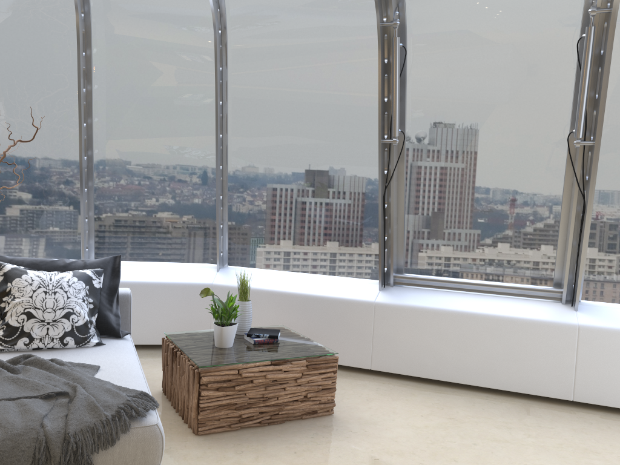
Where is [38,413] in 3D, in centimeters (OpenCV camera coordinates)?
(-111, 74, 220)

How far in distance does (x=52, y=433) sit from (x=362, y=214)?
3.25m

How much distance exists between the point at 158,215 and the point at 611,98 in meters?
3.99

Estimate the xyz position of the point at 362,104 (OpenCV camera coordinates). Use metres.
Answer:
(0.45, -1.08, 4.55)

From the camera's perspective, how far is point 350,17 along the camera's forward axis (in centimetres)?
430

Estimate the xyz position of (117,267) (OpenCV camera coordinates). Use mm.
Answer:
(-1389, 251, 3867)

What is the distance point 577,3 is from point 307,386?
10.6 ft

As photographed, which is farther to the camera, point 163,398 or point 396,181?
point 396,181

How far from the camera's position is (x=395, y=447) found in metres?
3.18

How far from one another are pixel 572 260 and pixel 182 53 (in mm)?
3746

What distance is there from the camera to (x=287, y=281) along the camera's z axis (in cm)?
494

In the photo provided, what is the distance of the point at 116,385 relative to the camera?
261 cm

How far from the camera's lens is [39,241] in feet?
16.7

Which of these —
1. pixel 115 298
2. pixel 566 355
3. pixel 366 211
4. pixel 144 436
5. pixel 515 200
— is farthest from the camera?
pixel 366 211

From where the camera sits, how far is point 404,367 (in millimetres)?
4414

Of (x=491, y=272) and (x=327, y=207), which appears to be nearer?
(x=491, y=272)

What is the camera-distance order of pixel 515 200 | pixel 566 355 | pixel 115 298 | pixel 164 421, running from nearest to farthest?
pixel 164 421, pixel 115 298, pixel 566 355, pixel 515 200

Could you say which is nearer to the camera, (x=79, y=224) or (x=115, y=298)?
(x=115, y=298)

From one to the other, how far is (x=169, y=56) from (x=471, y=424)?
3.85m

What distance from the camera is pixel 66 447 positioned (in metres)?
2.13

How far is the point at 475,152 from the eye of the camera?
4.36 meters

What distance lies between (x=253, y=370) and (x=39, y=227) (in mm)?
2956

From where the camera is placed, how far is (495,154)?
4.31 metres
